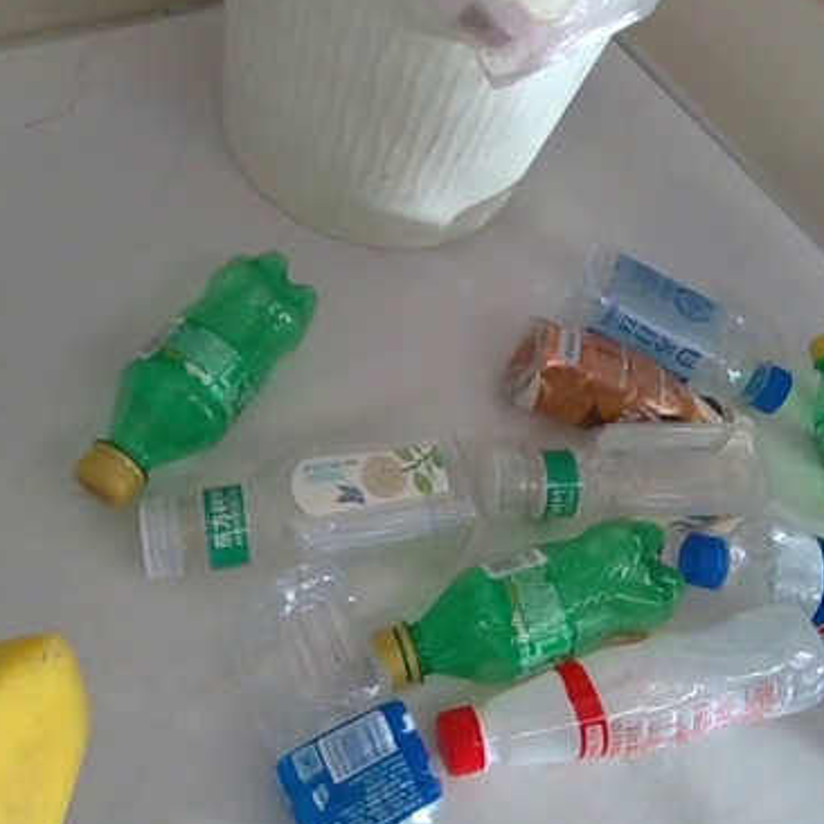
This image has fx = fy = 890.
**Question:** After mirroring the image top-to-bottom, which would appear higher, the green bottle at (525,611) or the blue label at (359,777)?
**Answer:** the blue label

**Question:** If a vertical line through the gripper splits the frame and I delete the piece lacking the blue label at (359,777), is it the right or left piece that gets deleted?
**Answer:** right

**Question:** If this photo were flipped left-to-right, would the blue label at (359,777) appear to the right or left of the green bottle at (525,611)?
**Answer:** right

